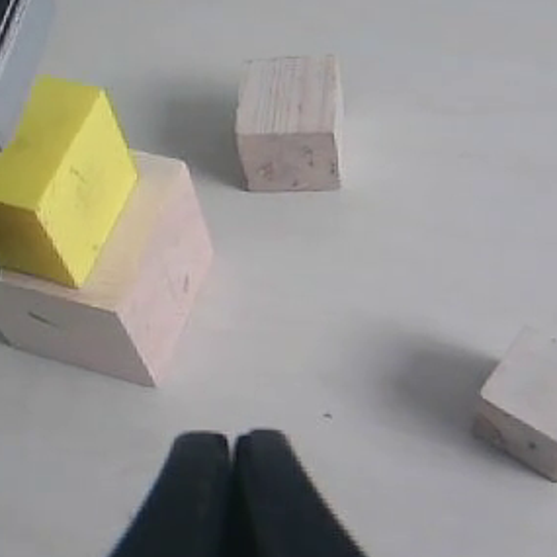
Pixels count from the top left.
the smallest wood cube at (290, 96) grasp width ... 5.0 cm.
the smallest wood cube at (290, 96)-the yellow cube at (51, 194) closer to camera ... The yellow cube.
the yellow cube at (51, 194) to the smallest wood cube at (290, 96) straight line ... 16.2 cm.
